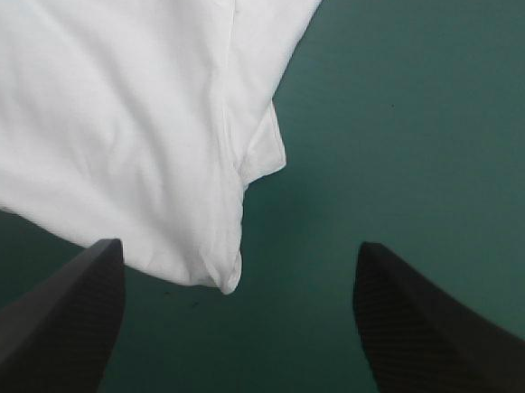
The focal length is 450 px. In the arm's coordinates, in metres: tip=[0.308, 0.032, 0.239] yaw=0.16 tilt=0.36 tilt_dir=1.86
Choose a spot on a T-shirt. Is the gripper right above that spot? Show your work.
T-shirt: pixel (109, 95)
Going straight down, the gripper lands at: (247, 205)
Offset right in the image ≈ -0.086 m
Offset up in the image ≈ 0.066 m
Image right, in the arm's axes = (cos(yaw), sin(yaw)) = (cos(0.16), sin(0.16)) = (0.987, 0.159)
Image up, in the arm's axes = (-sin(yaw), cos(yaw)) = (-0.159, 0.987)
Move = offset right · image right + offset up · image up = -0.086 · (0.987, 0.159) + 0.066 · (-0.159, 0.987) = (-0.095, 0.051) m
Goal = tip + move = (0.308, 0.032) + (-0.095, 0.051) = (0.213, 0.083) m
Distance to move = √((-0.095)² + 0.051²) = 0.108 m
Lined up (within 0.02 m)? 0.108 ≥ 0.02, so no
